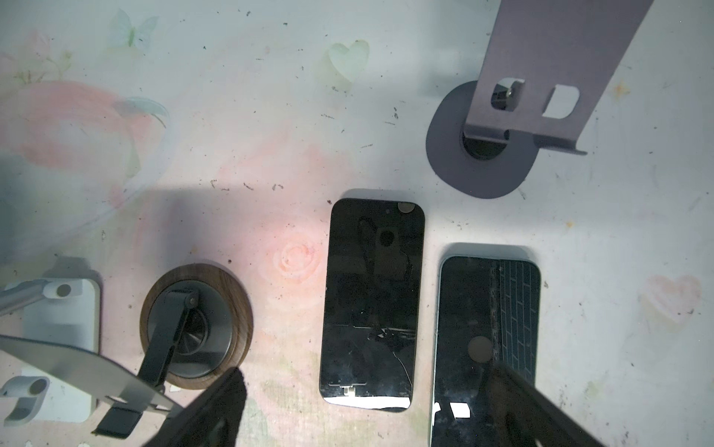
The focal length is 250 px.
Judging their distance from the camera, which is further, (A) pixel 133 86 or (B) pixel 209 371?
(A) pixel 133 86

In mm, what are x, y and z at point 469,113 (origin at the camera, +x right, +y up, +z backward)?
(59, 60, -136)

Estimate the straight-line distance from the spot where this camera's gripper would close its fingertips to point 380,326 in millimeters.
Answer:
100

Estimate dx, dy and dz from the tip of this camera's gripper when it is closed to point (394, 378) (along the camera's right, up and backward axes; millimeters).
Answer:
(25, -53, -95)

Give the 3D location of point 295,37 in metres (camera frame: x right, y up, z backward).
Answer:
(-0.055, 0.153, -0.212)

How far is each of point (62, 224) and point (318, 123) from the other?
0.243 metres

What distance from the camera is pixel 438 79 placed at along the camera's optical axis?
0.202m

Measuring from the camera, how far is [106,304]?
217 mm

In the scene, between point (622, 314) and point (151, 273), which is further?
point (151, 273)

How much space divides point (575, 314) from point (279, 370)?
9.13 inches

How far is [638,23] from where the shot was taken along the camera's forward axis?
0.106 m

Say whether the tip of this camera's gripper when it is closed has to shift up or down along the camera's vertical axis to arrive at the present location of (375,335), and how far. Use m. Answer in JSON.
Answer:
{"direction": "down", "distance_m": 0.024}

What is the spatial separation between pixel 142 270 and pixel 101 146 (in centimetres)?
11.1

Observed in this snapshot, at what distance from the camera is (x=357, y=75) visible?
0.207m

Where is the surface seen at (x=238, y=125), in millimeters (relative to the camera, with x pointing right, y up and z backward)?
(-103, 84, -213)

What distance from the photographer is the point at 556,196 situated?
7.56 inches

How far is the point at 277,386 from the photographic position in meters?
0.203

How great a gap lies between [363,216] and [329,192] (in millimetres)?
34

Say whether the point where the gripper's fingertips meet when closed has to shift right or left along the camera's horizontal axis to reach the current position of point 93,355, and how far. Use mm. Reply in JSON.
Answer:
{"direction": "left", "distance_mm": 118}

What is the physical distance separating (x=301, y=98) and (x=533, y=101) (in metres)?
0.165

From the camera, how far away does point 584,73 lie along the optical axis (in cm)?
11.9

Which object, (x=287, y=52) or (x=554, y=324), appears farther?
(x=287, y=52)

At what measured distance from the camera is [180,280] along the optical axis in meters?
0.203

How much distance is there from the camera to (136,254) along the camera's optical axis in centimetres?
21.6

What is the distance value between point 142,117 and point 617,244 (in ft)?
1.311
